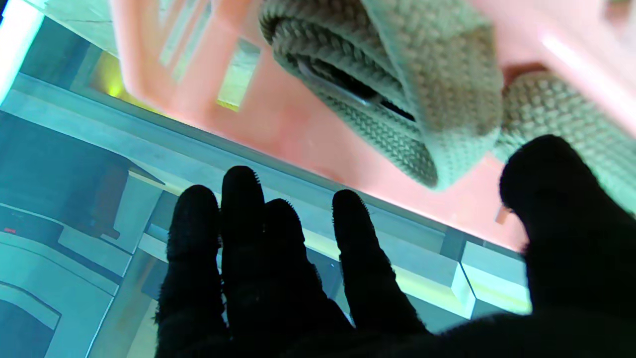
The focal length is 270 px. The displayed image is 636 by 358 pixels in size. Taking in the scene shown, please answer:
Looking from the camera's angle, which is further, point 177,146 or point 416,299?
point 177,146

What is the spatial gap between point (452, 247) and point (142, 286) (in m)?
0.475

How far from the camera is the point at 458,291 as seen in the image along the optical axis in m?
0.372

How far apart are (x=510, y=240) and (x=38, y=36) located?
760mm

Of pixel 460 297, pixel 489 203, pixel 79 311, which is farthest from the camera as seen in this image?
pixel 79 311

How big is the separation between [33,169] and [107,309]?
0.272m

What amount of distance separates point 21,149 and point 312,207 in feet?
1.680

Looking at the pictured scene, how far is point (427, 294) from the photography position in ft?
1.228

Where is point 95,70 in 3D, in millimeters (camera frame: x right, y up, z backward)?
(-392, 191, -473)

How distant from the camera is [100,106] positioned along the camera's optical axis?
47.3 cm

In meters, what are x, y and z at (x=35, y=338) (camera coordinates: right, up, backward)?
(-0.459, -0.259, -0.429)

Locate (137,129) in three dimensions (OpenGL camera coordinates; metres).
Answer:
(-0.316, 0.087, -0.474)

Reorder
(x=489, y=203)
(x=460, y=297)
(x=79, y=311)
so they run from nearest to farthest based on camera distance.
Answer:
(x=489, y=203) → (x=460, y=297) → (x=79, y=311)

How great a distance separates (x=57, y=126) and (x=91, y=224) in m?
0.182

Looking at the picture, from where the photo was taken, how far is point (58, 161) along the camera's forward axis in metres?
0.461

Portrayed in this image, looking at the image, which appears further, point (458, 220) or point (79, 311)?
point (79, 311)

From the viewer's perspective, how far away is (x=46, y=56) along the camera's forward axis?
1.546 feet

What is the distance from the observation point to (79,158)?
1.522ft

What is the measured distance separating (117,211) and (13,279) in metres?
0.214

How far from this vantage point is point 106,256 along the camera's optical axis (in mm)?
442

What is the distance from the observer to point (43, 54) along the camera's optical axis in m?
0.471

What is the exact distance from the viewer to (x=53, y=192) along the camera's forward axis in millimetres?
458
